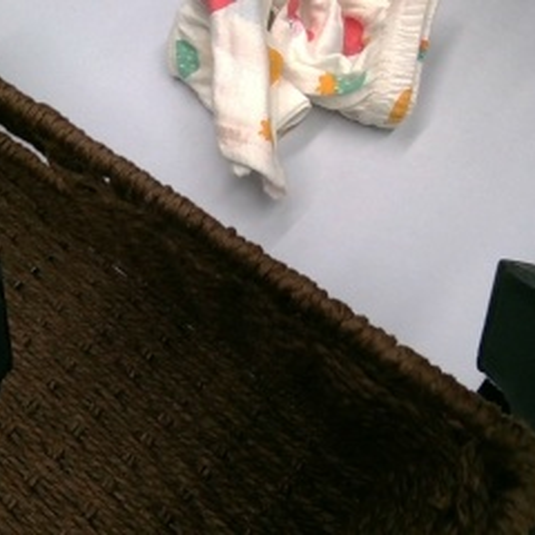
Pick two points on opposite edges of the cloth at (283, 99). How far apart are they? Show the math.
Actual span: about 11.4 cm
Endpoints: (199, 99), (413, 99)
Apparent span = 413 - 199 = 214 px
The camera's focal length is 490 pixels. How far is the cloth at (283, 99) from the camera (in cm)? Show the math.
Distance = focal length * actual span / apparent span = 490 * 11.4 / 214 = 26.1 cm
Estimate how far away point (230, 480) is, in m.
0.198
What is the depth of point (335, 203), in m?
0.248
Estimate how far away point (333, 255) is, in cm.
23.7
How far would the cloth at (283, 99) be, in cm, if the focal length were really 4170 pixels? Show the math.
Distance = focal length * actual span / apparent span = 4170 * 11.4 / 214 = 222.1 cm
